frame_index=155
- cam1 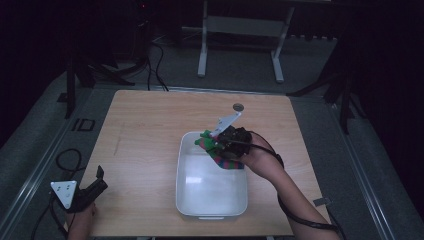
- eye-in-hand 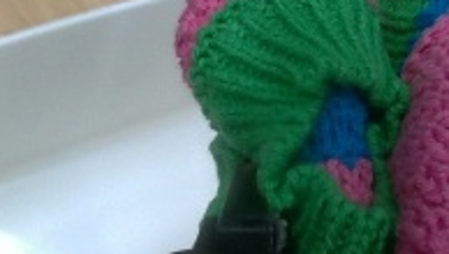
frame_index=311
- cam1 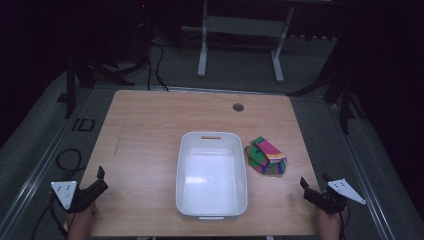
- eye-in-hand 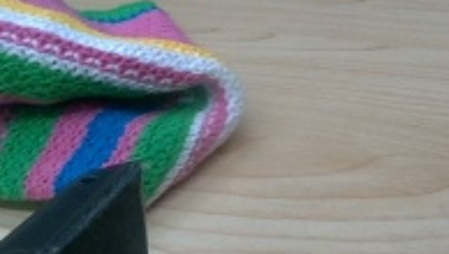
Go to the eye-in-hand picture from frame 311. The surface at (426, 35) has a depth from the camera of 11 inches.
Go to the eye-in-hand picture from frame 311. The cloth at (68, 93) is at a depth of 7 inches.
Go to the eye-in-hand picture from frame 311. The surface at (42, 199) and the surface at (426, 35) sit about 9 inches from each other.
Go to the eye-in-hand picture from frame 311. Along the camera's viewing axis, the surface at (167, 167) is 7 inches out.
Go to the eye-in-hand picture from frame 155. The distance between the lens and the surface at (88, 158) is 11 inches.
